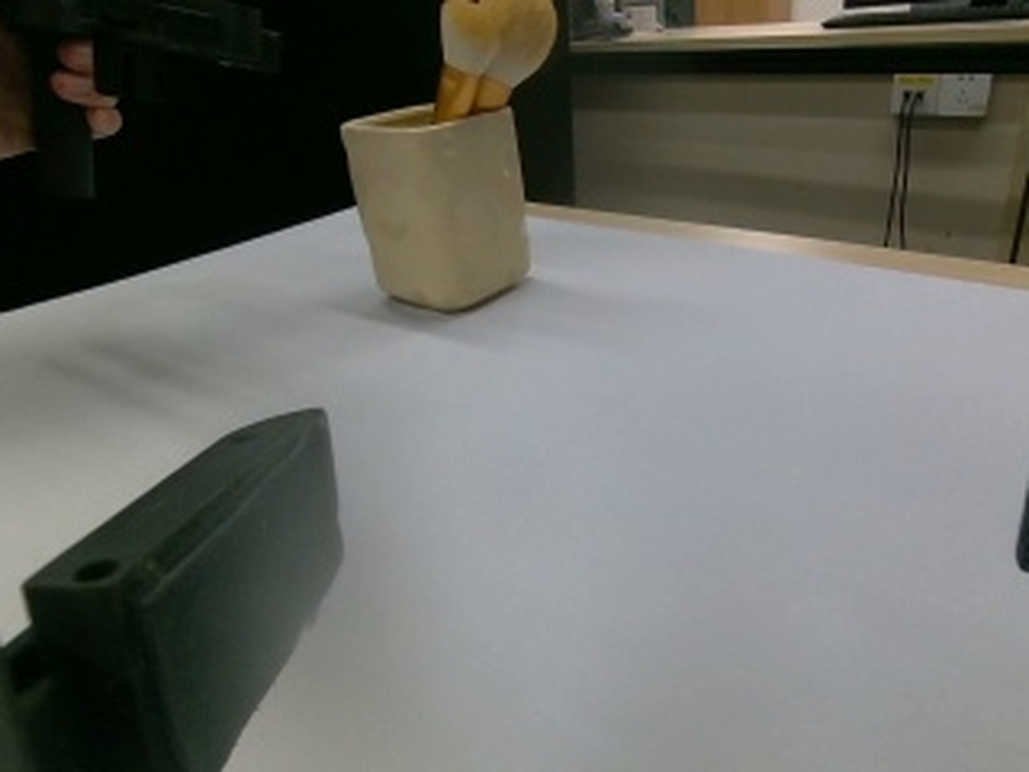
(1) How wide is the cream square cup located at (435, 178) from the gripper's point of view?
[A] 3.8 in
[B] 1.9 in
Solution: A
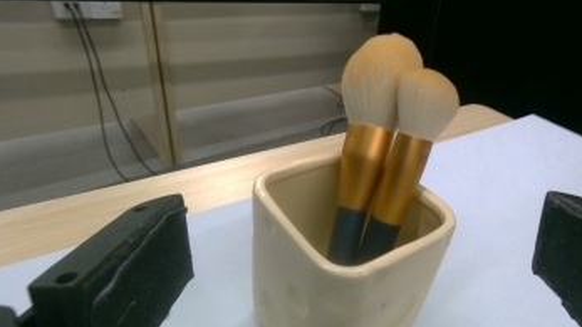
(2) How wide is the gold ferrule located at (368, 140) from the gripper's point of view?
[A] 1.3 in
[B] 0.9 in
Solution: B
